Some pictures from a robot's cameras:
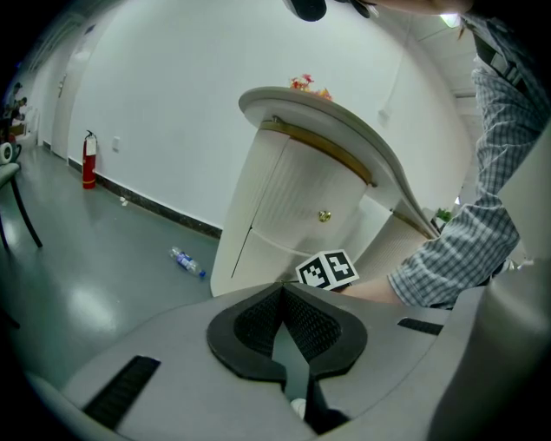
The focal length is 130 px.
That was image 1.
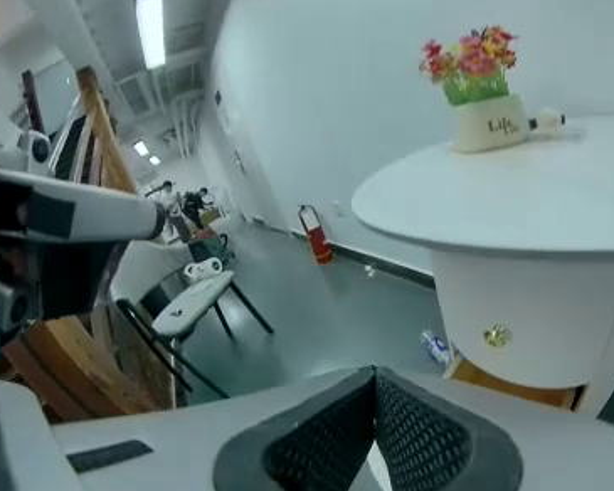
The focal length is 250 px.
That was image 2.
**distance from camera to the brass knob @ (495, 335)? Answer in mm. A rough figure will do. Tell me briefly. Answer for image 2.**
Somewhere near 223 mm.

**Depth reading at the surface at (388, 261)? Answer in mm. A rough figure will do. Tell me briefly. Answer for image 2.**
1373 mm, roughly.

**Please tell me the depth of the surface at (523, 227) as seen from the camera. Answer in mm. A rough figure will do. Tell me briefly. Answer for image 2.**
126 mm from the camera.

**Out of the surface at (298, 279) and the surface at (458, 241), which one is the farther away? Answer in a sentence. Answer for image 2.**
The surface at (298, 279) is the more distant one.

